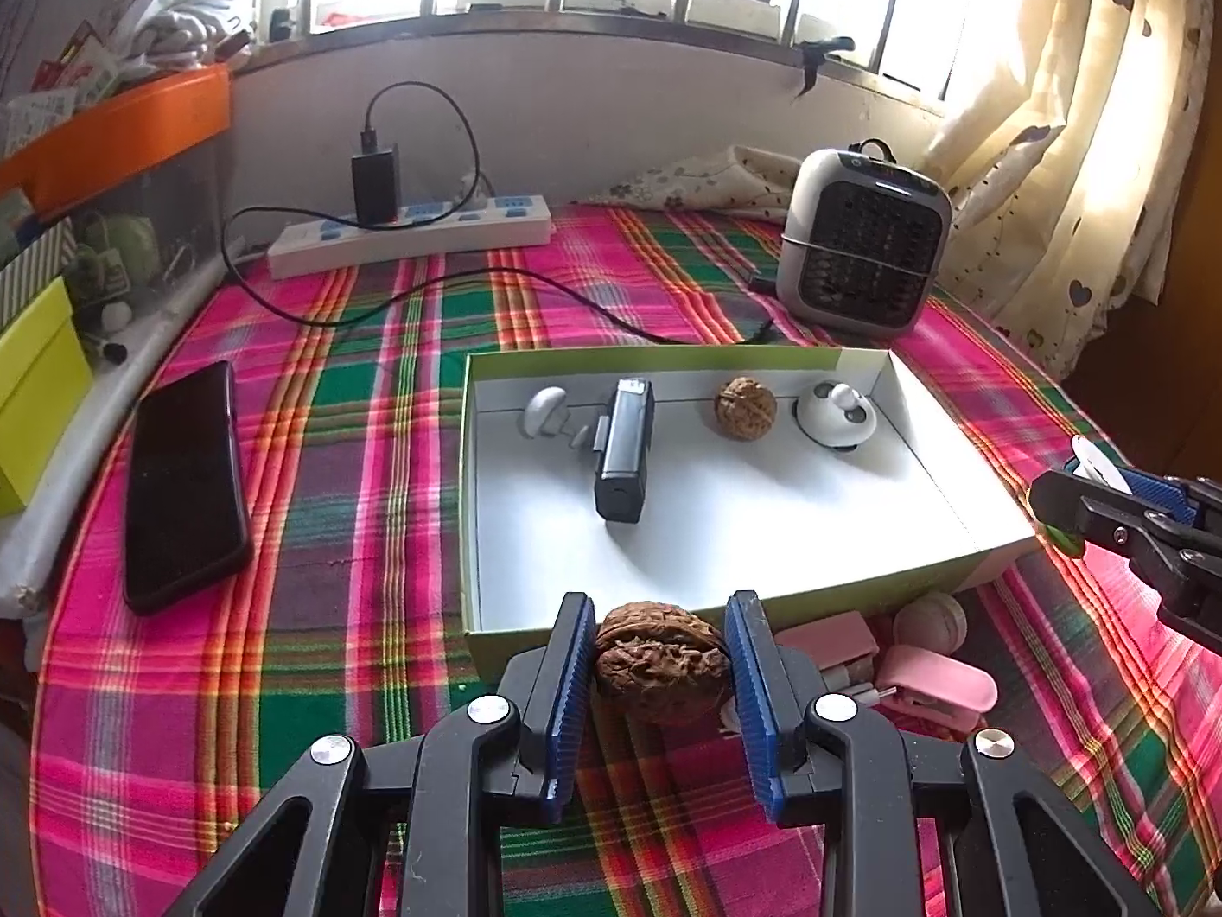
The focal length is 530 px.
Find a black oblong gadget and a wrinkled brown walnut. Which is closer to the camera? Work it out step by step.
Black oblong gadget: pixel (624, 446), depth ≈ 21.4 cm
Wrinkled brown walnut: pixel (660, 675), depth ≈ 9.9 cm
Depths: 9.9 < 21.4
Answer: wrinkled brown walnut
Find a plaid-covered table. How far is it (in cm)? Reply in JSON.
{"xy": [299, 661], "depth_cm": 15.3}
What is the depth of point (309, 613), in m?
0.167
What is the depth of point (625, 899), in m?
0.120
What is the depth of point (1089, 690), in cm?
18.1
